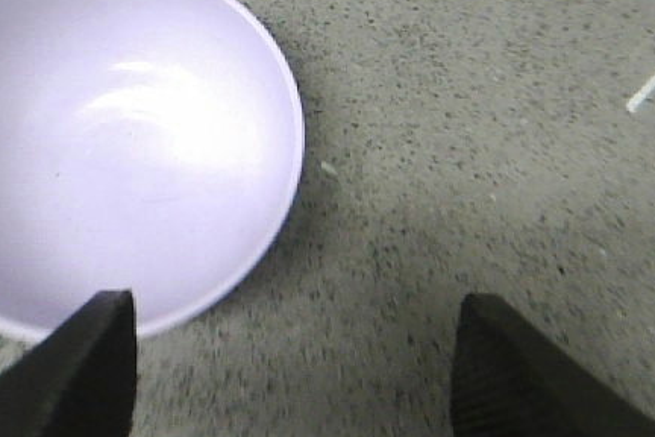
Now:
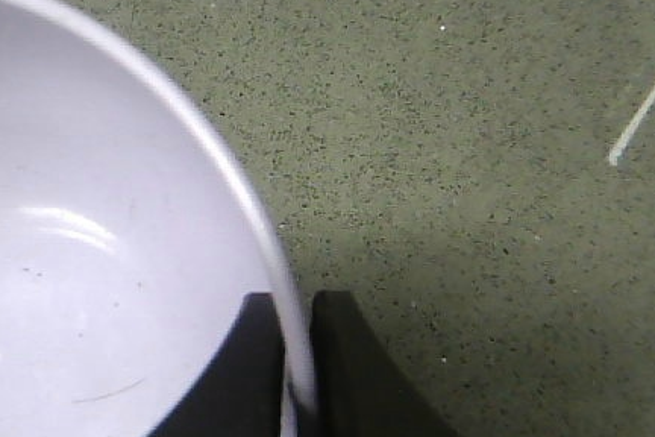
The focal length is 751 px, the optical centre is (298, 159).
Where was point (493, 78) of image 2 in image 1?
[546, 24]
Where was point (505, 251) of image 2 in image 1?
[558, 264]
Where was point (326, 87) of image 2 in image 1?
[324, 26]
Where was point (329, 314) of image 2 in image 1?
on the gripper
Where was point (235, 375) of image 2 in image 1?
on the gripper
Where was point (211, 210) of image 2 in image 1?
moved
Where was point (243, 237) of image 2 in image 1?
moved
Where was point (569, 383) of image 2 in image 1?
out of view
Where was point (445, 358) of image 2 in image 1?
hidden
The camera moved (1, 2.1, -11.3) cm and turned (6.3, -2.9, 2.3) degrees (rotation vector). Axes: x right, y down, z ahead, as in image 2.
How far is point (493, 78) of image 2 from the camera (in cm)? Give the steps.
In image 1: (546, 24)
Lens distortion: small
Without the rotation = (546, 24) rotated by (-6.3, 2.9, -2.3) degrees = (581, 96)
Parallax in x = 581 - 493 = 88 px
Pixels from centre = 581 - 298 = 283 px
Depth = (focal length × move right - pixels from centre × move ahead) / parallax = (751 × 1 - 283 × (-11.3)) / 88 = (751 - (-3197.9)) / 88 = 3948.9 / 88 = 44.9 cm
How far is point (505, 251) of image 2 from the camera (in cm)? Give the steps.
In image 1: (558, 264)
Lens distortion: small
Without the rotation = (558, 264) rotated by (-6.3, 2.9, -2.3) degrees = (613, 341)
Parallax in x = 613 - 505 = 108 px
Pixels from centre = 613 - 298 = 315 px
Depth = (focal length × move right - pixels from centre × move ahead) / parallax = (751 × 1 - 315 × (-11.3)) / 108 = (751 - (-3559.5)) / 108 = 4310.5 / 108 = 39.9 cm
